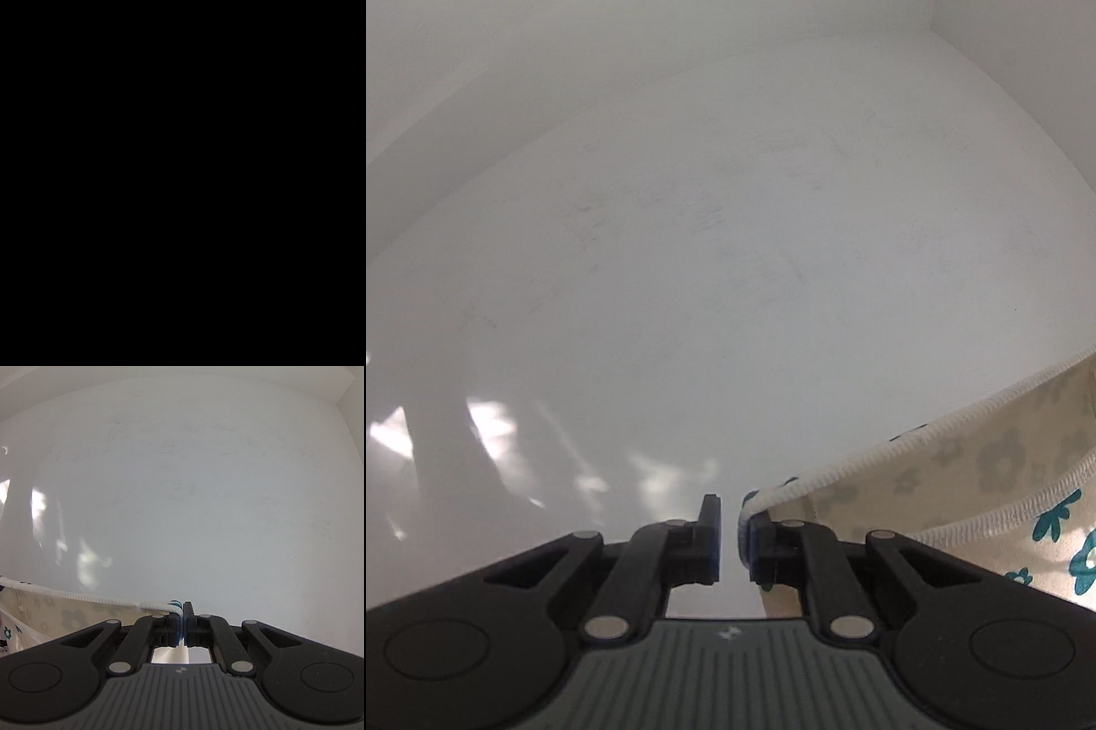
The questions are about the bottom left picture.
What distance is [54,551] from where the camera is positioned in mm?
775

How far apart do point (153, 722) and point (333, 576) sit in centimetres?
92.6

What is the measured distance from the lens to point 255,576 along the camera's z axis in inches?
28.53

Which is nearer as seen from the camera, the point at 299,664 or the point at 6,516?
the point at 299,664

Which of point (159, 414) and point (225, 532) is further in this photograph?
point (159, 414)

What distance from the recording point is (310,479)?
0.747 metres

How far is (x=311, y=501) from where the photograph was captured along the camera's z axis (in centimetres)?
73.8

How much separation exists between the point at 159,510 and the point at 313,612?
28.78 inches

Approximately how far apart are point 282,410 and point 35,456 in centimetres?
130.1

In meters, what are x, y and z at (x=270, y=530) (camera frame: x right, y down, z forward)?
(0.333, -0.069, 0.738)

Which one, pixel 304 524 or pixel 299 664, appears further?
pixel 304 524

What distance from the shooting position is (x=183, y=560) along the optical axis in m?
0.745

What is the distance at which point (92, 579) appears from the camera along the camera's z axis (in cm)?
75.5

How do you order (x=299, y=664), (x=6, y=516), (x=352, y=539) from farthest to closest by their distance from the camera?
1. (x=6, y=516)
2. (x=352, y=539)
3. (x=299, y=664)

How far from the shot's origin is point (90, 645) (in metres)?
0.064

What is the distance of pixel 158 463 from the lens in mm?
793

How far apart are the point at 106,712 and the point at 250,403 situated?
3.694 feet

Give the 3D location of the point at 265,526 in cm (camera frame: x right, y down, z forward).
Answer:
(31.3, -8.3, 74.1)

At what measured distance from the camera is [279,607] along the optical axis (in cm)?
70.6

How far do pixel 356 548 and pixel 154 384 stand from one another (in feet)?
4.192

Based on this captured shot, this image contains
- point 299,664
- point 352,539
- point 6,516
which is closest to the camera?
point 299,664

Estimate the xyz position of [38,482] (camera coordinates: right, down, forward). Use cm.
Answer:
(-70.8, -33.4, 82.2)

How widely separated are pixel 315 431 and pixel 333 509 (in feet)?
1.380
